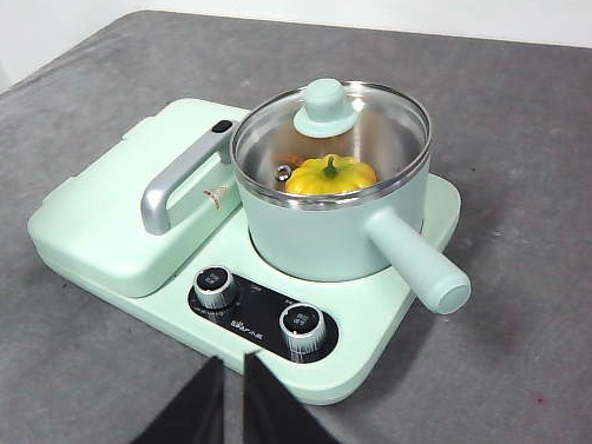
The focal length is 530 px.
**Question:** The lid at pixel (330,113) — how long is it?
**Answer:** 5.9 inches

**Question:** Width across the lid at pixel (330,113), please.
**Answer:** 3.7 inches

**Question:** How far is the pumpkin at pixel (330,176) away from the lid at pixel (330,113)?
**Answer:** 2.6 inches

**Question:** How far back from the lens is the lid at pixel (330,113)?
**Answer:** 15.4 inches

